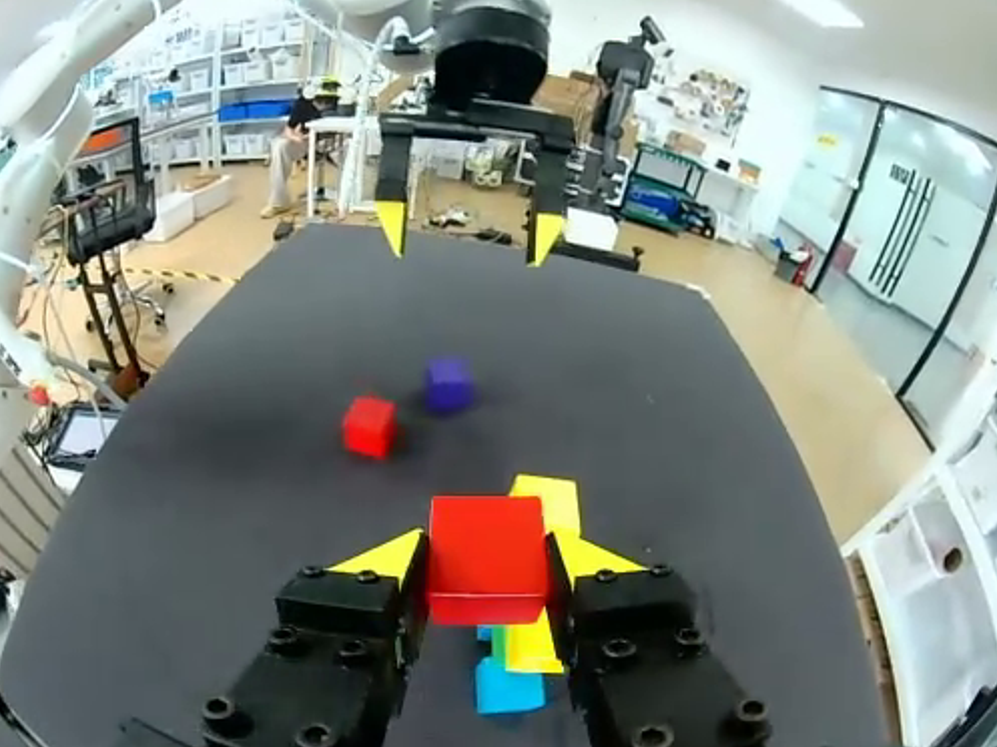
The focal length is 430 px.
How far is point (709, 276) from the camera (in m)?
2.983
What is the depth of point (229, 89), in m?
2.916
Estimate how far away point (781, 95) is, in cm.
302.7
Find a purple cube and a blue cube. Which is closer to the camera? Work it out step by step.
Purple cube: at (452, 390), depth ≈ 34.4 cm
Blue cube: at (504, 691), depth ≈ 16.8 cm
Comparison: 16.8 < 34.4
Closer to the camera: blue cube
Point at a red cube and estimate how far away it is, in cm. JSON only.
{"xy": [486, 541], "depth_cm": 10.3}
